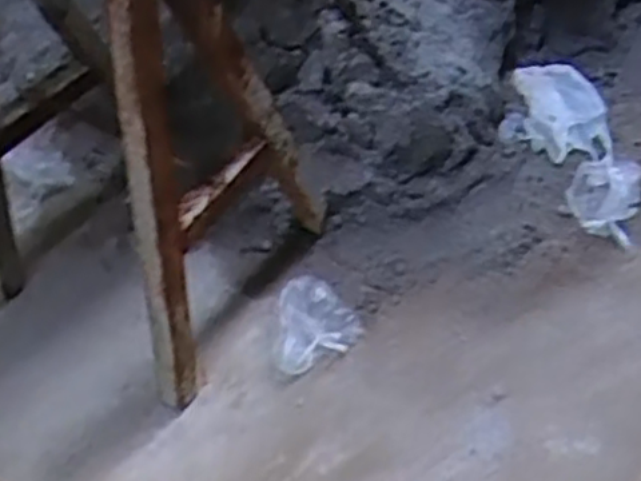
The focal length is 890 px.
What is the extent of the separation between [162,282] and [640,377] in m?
0.839

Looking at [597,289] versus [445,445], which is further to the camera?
[597,289]

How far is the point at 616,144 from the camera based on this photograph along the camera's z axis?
6.129ft

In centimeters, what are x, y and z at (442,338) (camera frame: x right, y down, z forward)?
(22.6, 17.9, 163.7)

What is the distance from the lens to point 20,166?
2.009 m

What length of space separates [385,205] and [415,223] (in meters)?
0.072

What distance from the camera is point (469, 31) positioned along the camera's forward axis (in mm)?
1833

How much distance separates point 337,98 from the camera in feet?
5.766

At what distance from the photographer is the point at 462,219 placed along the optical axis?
1.790m

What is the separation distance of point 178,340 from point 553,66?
1055mm

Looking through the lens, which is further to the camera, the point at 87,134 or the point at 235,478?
the point at 87,134

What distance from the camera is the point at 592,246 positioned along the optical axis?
5.593ft

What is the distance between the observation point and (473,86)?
70.23 inches

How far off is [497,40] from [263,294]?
0.776 metres

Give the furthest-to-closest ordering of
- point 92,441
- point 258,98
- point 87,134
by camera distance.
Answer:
point 87,134 > point 92,441 > point 258,98

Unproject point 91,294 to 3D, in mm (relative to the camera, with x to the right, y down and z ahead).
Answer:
(-459, 107, 1860)

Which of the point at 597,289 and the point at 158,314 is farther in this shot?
the point at 597,289

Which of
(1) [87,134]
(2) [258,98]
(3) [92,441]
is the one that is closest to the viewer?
(2) [258,98]

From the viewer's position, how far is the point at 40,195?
6.518 feet

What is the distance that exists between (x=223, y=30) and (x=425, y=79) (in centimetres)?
59.3

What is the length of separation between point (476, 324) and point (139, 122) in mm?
740

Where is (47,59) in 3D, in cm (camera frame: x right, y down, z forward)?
(-63.4, -42.5, 211.8)

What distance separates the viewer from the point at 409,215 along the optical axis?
70.15 inches
